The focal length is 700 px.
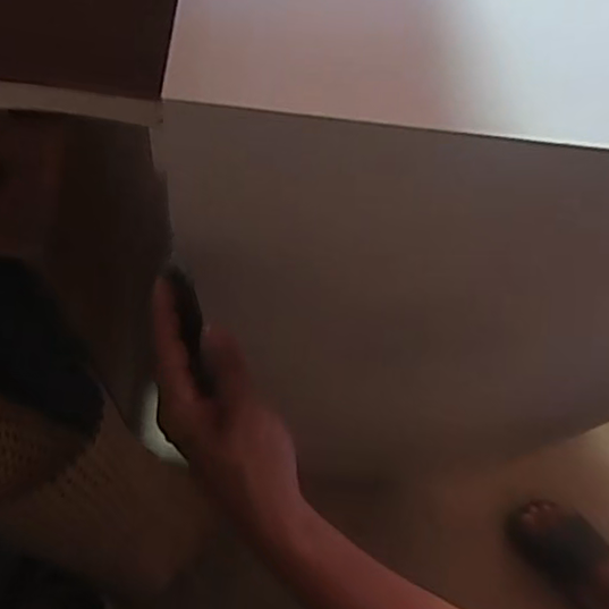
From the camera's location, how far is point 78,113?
582mm

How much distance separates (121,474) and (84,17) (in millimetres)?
467

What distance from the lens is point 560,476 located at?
1.161 m

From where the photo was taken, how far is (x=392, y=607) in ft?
1.156

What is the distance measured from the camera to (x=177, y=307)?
15.83 inches

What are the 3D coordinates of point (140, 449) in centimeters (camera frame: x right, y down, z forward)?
(-18.8, 16.6, 76.9)

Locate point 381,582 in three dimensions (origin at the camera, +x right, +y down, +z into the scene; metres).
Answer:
(0.040, 0.146, 0.364)

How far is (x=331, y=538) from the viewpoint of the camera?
37.3 centimetres

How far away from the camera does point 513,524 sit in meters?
1.104

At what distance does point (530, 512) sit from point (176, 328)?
2.931 feet

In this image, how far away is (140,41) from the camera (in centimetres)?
52.9

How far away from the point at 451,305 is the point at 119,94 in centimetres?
38.6

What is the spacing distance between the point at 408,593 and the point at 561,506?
857 millimetres

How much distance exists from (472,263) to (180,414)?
42.1 cm

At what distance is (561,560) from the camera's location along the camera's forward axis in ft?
3.497

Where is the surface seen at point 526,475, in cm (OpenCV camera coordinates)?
(35.0, 27.8, 115.7)

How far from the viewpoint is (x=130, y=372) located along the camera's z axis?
77.7 cm
